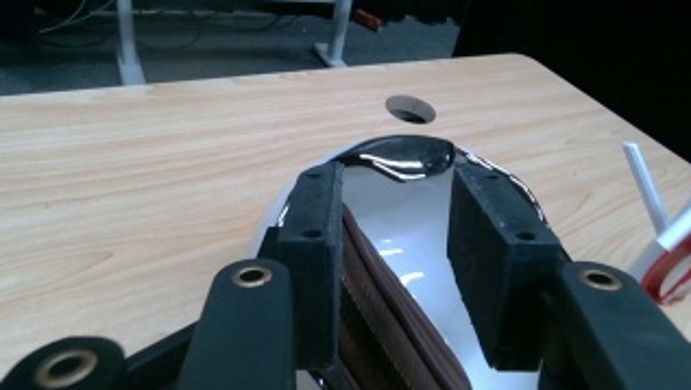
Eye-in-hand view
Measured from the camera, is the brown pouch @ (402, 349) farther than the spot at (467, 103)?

No.

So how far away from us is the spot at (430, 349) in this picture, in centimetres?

I'd say 11.9 cm.

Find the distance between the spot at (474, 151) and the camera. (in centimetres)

41.5 cm from the camera.

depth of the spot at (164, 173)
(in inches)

It's roughly 12.6 in from the lens.

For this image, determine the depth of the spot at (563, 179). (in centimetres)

Its depth is about 41.1 cm.

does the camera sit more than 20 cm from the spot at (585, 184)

Yes.

